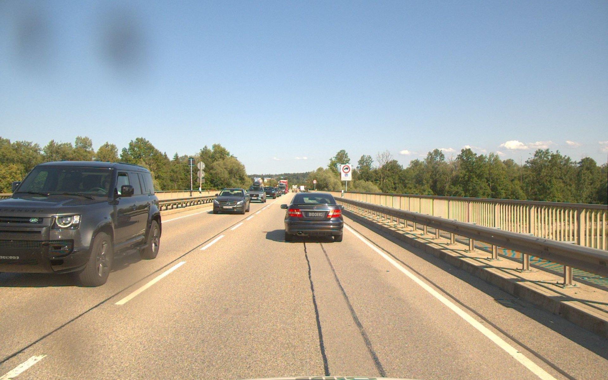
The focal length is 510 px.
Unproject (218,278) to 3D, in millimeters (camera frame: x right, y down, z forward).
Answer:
(-1538, 1478, 8697)

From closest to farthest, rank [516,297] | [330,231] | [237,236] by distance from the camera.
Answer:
[516,297] < [330,231] < [237,236]

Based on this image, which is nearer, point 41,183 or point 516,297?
point 516,297

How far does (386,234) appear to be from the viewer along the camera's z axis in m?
17.0

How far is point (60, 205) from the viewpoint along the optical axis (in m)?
7.74

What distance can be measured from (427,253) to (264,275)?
4.83 m

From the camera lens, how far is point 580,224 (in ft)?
29.6

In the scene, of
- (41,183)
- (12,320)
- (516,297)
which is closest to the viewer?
(12,320)

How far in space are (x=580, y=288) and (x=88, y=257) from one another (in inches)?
276

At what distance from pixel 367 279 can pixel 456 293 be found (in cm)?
164

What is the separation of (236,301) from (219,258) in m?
4.29

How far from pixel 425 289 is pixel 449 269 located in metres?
2.25

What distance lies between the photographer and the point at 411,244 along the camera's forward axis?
14250mm

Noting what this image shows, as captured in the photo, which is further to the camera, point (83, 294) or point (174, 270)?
point (174, 270)

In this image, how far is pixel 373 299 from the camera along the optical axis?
705cm

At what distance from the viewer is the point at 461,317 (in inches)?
248

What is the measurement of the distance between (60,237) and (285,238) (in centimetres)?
861

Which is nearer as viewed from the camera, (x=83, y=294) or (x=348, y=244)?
(x=83, y=294)

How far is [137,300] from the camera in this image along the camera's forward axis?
6.78 m

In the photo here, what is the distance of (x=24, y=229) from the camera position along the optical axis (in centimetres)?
752

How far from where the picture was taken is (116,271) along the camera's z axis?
837cm

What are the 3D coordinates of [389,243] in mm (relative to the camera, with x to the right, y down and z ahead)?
(2286, 1526, 14438)

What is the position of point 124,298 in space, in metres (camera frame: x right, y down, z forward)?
(-2.49, 1.43, 6.90)
